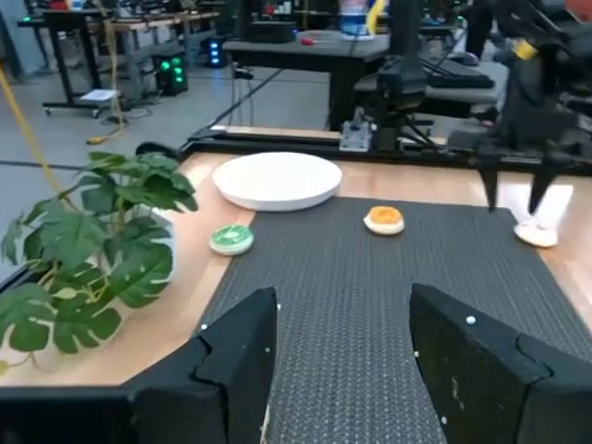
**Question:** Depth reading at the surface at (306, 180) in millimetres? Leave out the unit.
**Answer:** 624

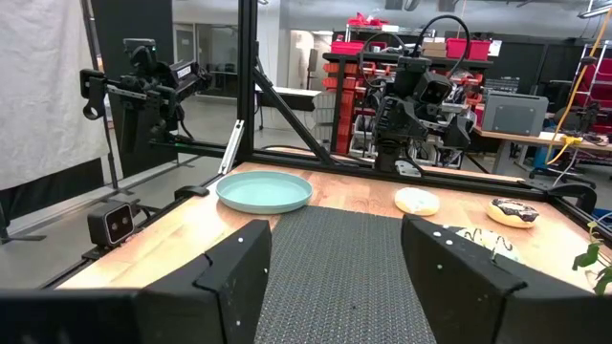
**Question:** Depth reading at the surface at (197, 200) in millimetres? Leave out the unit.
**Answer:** 564

